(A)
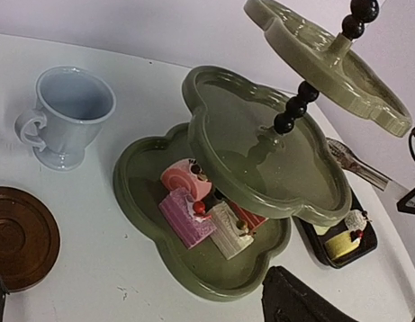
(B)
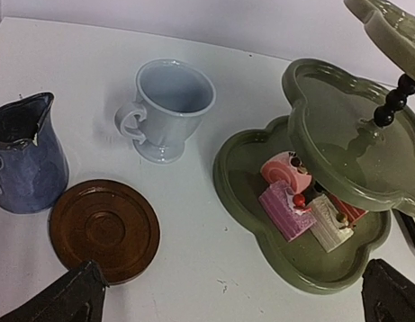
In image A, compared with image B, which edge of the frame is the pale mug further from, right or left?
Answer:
right
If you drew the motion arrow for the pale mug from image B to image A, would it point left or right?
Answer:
left
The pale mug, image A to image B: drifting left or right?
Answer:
right
